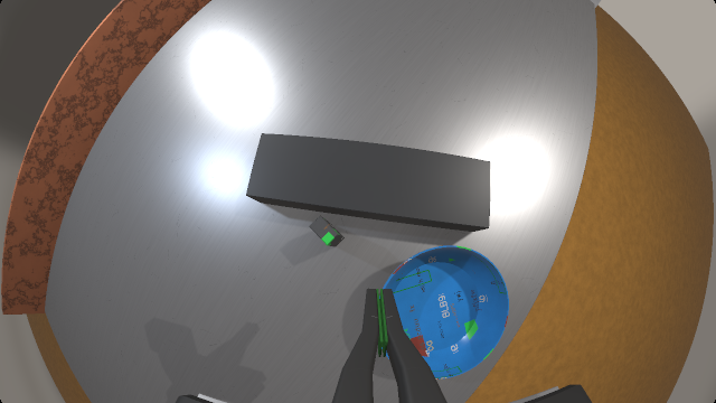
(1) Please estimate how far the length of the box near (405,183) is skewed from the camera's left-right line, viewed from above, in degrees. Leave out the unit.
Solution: 8
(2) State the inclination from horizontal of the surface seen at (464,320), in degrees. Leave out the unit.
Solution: 0
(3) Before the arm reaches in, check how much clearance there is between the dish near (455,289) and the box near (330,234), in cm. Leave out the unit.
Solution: 6.1
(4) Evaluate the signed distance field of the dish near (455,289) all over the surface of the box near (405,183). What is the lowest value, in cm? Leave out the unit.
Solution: 2.1
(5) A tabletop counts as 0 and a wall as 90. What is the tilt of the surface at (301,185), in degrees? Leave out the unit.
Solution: 0
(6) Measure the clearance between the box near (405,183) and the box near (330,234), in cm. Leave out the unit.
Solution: 1.1
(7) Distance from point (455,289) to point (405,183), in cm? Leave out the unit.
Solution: 13.5
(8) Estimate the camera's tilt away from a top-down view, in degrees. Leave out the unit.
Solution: 12
